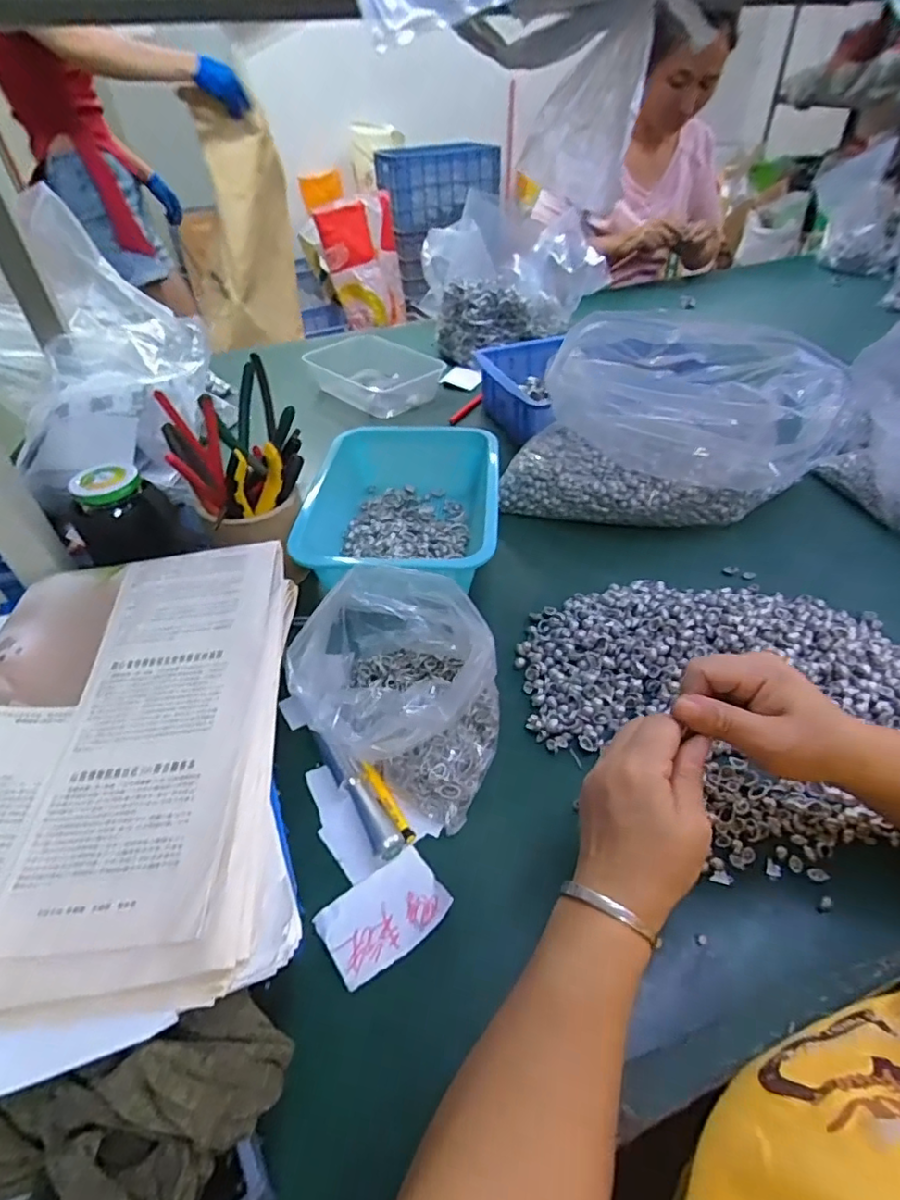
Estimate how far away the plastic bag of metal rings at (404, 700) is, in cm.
44.1
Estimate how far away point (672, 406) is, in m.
0.55
